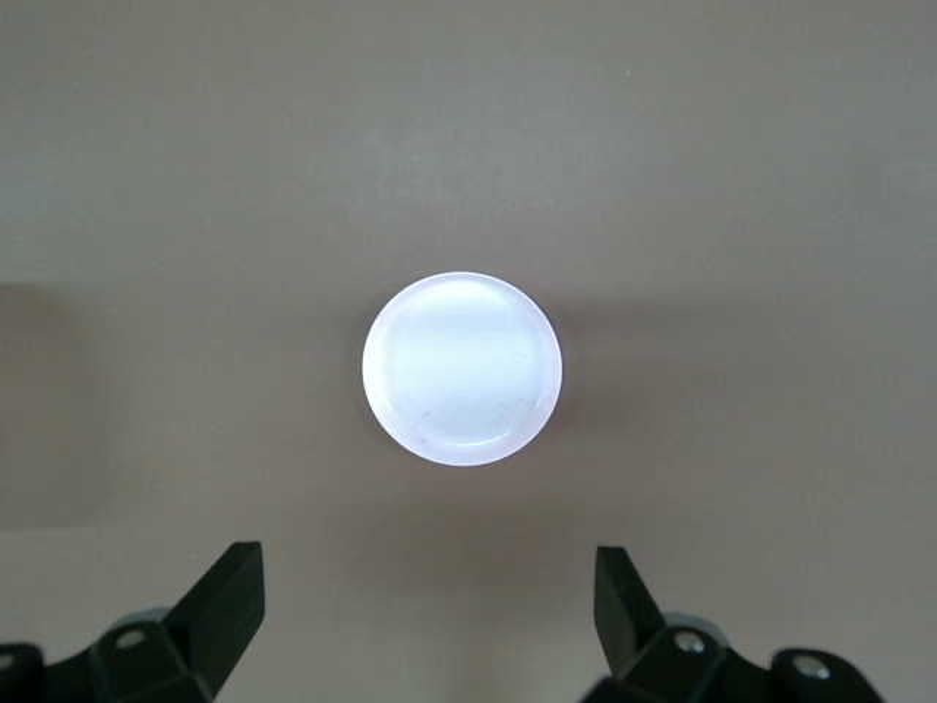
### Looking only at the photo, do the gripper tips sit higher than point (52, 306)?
No.

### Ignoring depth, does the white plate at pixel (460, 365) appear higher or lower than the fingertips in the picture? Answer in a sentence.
In the picture, the white plate at pixel (460, 365) appears higher than the fingertips.

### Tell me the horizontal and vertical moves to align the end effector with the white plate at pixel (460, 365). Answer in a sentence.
Translate 0.003 m right and 0.005 m up.

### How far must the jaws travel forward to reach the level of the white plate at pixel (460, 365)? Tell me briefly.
About 0.378 m along the axis.

